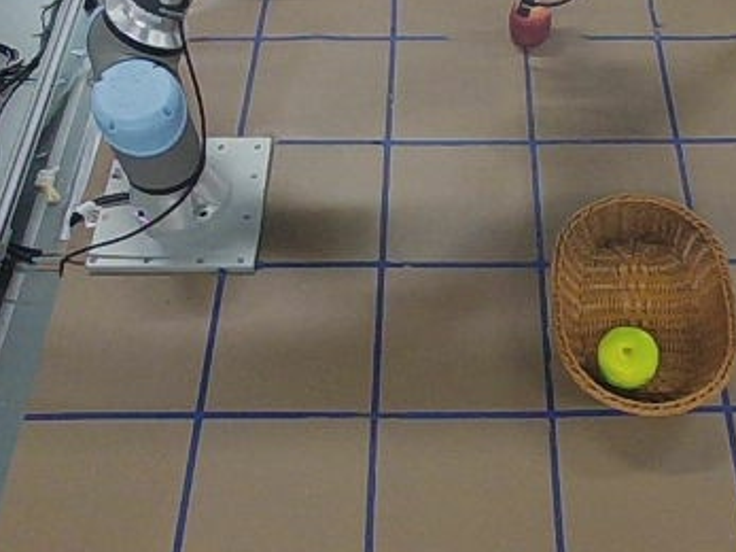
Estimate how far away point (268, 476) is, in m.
1.024
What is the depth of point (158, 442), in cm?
104.4
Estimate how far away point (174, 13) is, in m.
1.069
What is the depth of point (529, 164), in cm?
127.6
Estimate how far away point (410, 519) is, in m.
0.995
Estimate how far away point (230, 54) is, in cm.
139.8
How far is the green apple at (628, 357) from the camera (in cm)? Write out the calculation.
Actual size ≈ 7.6 cm
Opposite edges: (599, 357), (658, 357)
Size in the image = 658 - 599 = 59 px
Focal length ≈ 780 px
Distance from the camera = focal length · actual size / size in the image = 780 · 7.6 / 59 = 100.5 cm
